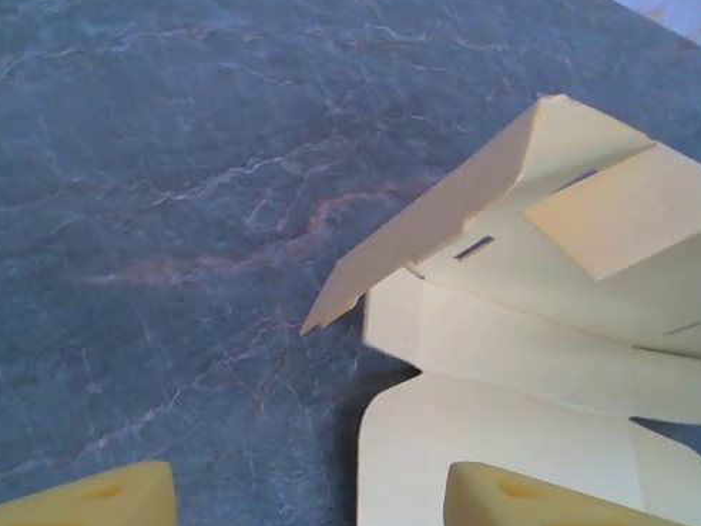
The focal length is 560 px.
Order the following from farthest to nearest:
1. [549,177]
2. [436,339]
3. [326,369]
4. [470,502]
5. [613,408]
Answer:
1. [613,408]
2. [436,339]
3. [326,369]
4. [549,177]
5. [470,502]

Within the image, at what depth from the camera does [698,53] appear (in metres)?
0.583

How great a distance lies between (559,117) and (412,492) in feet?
0.466

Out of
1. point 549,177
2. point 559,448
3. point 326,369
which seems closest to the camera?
point 549,177

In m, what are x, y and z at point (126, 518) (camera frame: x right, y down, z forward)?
(-0.029, 0.033, 0.069)

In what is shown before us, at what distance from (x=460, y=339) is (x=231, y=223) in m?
0.112

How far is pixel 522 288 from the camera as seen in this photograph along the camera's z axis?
256 mm

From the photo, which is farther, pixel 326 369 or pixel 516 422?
pixel 516 422

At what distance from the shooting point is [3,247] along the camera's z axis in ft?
0.559

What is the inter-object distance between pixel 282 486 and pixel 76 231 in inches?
4.46

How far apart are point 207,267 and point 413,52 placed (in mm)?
196

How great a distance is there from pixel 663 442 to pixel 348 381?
0.191m

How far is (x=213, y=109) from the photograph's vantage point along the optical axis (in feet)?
0.778

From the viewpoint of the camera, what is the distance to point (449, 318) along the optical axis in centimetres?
24.9

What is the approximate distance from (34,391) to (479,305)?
18.4cm

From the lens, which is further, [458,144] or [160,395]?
[458,144]

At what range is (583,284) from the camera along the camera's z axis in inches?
9.88

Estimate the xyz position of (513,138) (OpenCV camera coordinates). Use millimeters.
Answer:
(41, -32, 148)

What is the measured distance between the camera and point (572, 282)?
9.83 inches

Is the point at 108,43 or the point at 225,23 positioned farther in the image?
the point at 225,23

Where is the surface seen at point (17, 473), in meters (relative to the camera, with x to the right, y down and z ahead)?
(-0.095, 0.060, 0.149)

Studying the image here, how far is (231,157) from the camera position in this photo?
23.2 centimetres

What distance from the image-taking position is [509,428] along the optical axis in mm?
252
